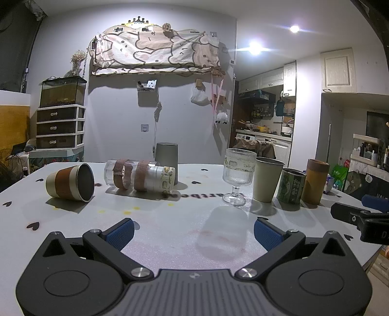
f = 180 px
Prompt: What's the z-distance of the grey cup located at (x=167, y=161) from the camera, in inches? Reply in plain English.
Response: I'd estimate 19.6 inches.

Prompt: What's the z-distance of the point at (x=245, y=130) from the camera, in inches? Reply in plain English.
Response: I'd estimate 125.5 inches.

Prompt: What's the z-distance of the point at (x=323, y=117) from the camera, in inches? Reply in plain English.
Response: I'd estimate 60.5 inches.

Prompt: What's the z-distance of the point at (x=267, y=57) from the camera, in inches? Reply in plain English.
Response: I'd estimate 74.5 inches.

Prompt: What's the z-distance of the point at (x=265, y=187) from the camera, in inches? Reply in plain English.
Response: I'd estimate 17.2 inches.

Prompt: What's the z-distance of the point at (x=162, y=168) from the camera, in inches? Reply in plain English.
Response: I'd estimate 16.9 inches.

